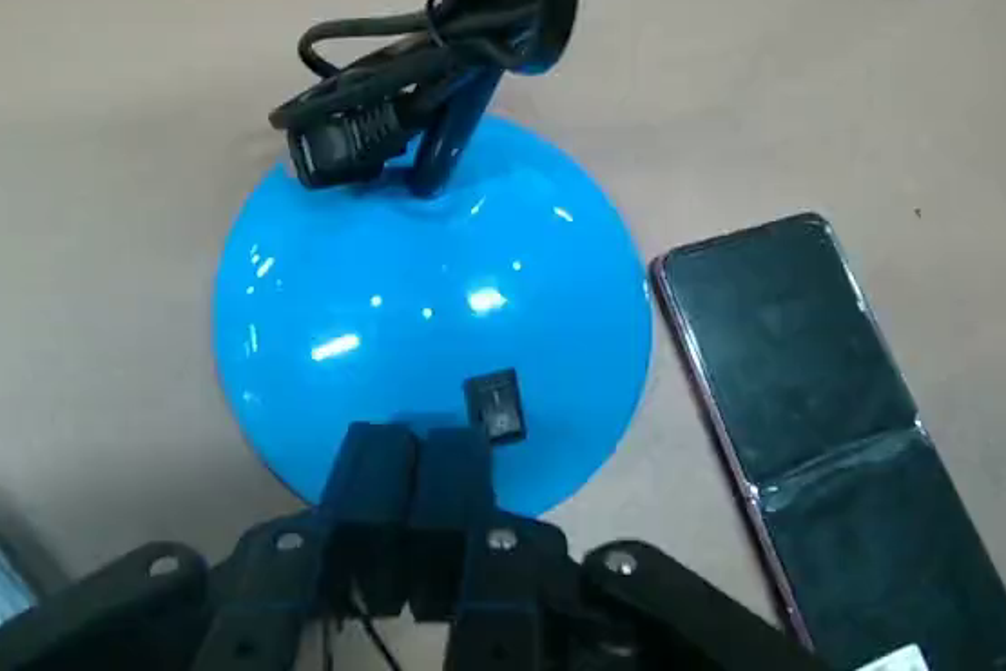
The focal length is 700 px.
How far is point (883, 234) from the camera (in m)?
0.271
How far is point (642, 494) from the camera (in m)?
0.222
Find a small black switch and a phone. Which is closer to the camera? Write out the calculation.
Small black switch: pixel (493, 405), depth ≈ 18.7 cm
Phone: pixel (840, 437), depth ≈ 23.3 cm
Compare the depths: 18.7 < 23.3
Closer: small black switch
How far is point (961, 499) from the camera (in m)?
0.240
